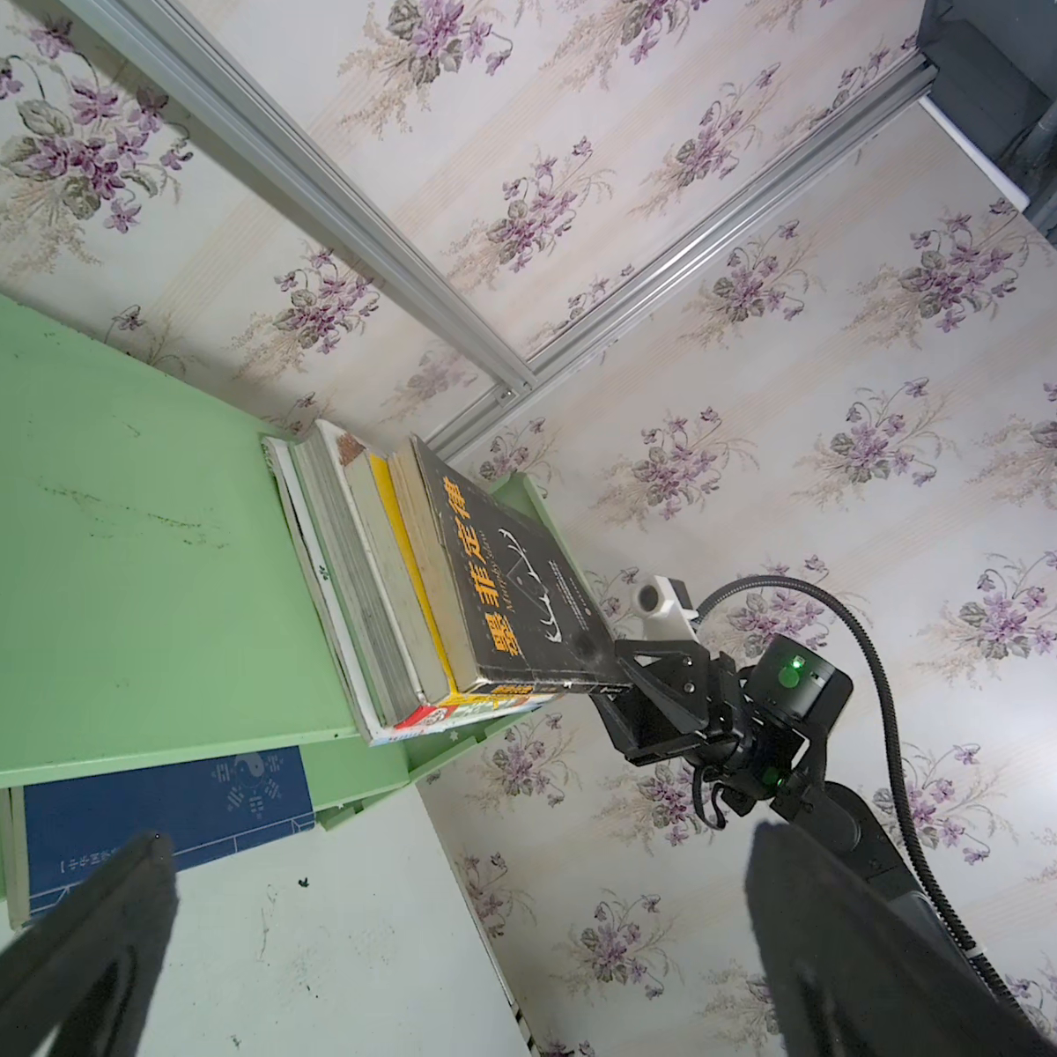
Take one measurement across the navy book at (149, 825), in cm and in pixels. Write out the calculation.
Real size: about 17.8 cm
Edges: (4, 860), (308, 787)
Size in the image = sqrt((308 - 4)^2 + (860 - 787)^2) = 313 px
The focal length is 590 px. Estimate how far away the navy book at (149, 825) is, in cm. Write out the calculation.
Distance from the camera = focal length * real size / size in the image = 590 * 17.8 / 313 = 33.6 cm
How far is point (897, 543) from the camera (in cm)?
68.0
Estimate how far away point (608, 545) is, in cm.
80.7
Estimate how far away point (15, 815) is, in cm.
27.9
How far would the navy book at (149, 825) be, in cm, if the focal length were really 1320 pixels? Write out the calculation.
Distance from the camera = focal length * real size / size in the image = 1320 * 17.8 / 313 = 75.1 cm
